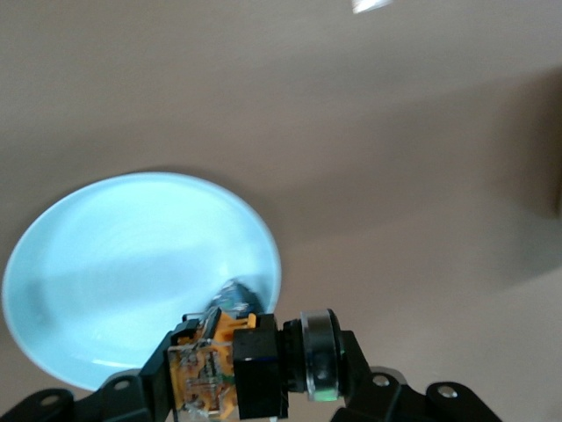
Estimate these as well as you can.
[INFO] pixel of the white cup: Not visible.
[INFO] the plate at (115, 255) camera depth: 9.6 in.
